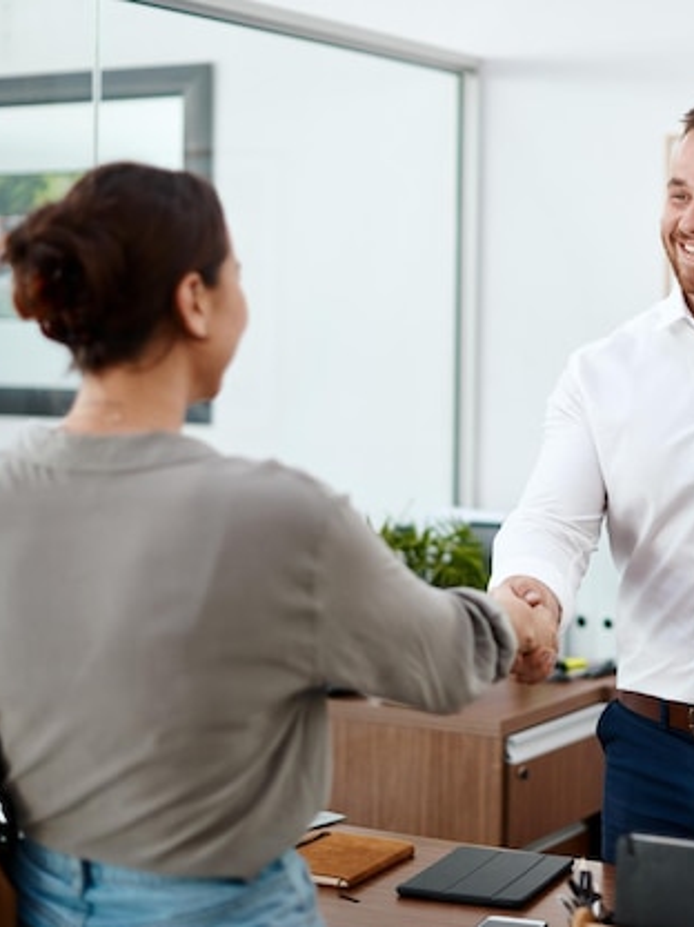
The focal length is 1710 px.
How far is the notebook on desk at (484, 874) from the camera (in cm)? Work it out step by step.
Edges: (397, 889), (571, 860)
Physical size: about 24.1 cm
Size in pixels = sqrt((571 - 397)^2 + (889 - 860)^2) = 176 px
Distance = focal length * physical size / size in pixels = 1710 * 24.1 / 176 = 234.2 cm
